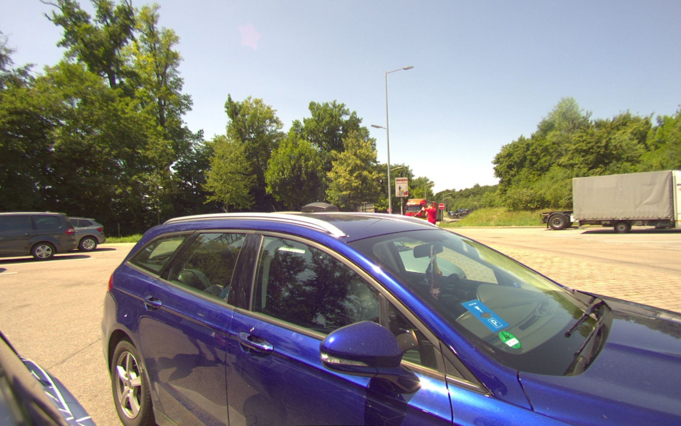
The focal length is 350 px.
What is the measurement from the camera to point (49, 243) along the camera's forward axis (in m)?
13.0

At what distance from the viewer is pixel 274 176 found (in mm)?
34677

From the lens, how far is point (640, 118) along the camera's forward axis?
4064 cm

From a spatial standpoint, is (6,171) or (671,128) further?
(671,128)

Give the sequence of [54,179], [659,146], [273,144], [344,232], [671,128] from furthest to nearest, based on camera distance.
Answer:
1. [273,144]
2. [659,146]
3. [671,128]
4. [54,179]
5. [344,232]

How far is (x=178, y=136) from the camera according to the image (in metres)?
36.7

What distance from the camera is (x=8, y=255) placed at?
39.6 feet

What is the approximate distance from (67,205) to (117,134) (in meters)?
7.34

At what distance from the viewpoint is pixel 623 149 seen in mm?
34069

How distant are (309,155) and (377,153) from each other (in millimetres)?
13157

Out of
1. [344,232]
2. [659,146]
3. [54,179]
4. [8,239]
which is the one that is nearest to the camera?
[344,232]

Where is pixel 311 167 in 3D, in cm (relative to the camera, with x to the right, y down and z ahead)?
(-235, -423, 3498)

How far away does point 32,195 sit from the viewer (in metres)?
21.4

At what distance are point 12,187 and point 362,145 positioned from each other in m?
21.8

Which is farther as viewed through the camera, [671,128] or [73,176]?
[671,128]

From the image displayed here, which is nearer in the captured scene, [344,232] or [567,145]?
[344,232]

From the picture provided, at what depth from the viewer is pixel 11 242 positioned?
1206 cm

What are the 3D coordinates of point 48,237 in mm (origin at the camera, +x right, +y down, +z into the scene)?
(-10345, 911, 12748)

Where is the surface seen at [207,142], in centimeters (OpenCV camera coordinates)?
(-1745, -913, 4829)

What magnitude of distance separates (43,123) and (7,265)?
18579 mm

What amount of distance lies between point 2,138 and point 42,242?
1319cm

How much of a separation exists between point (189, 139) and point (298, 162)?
16099 millimetres

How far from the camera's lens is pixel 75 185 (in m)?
23.7
